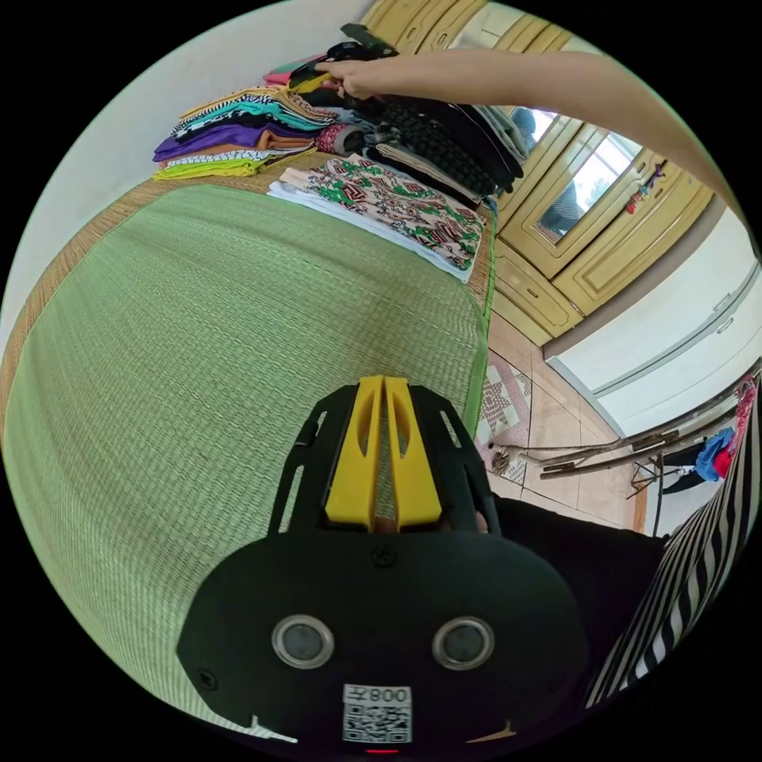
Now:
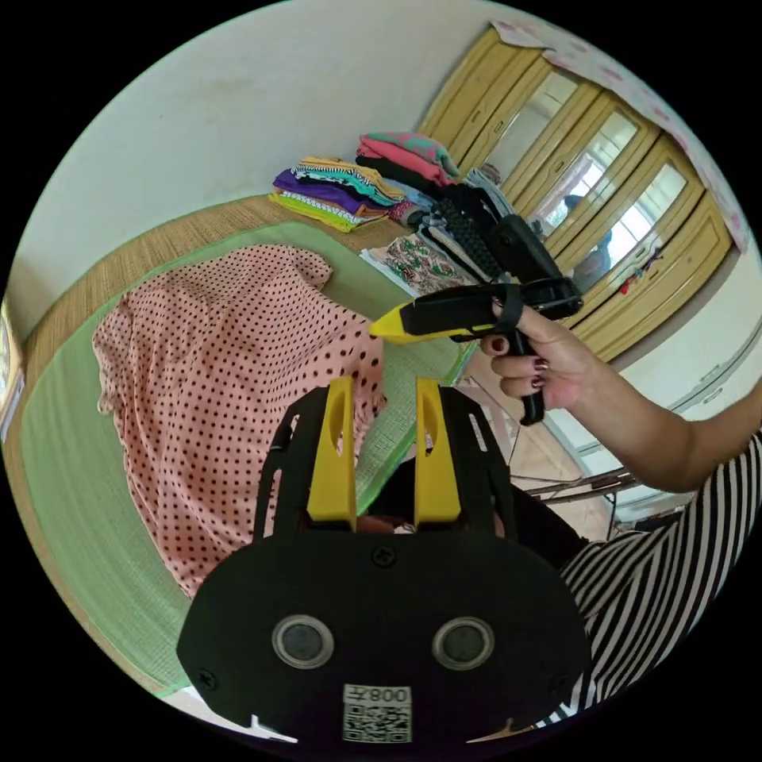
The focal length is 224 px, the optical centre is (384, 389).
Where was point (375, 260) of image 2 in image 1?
[292, 191]
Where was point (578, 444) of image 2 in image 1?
[592, 386]
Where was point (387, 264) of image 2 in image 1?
[314, 187]
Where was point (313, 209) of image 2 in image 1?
[203, 166]
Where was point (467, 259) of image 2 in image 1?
[442, 176]
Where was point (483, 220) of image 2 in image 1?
[454, 120]
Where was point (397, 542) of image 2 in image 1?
on the gripper
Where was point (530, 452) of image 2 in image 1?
[548, 406]
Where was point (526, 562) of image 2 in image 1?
on the gripper
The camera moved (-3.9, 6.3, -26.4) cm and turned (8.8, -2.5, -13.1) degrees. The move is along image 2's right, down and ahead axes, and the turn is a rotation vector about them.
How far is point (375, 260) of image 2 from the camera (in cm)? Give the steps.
In image 1: (292, 191)
Lens distortion: too large to triangulate
Estimated depth ≈ 56.9 cm
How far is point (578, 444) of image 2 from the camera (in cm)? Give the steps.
In image 1: (592, 386)
Lens distortion: too large to triangulate
Estimated depth ≈ 143.5 cm
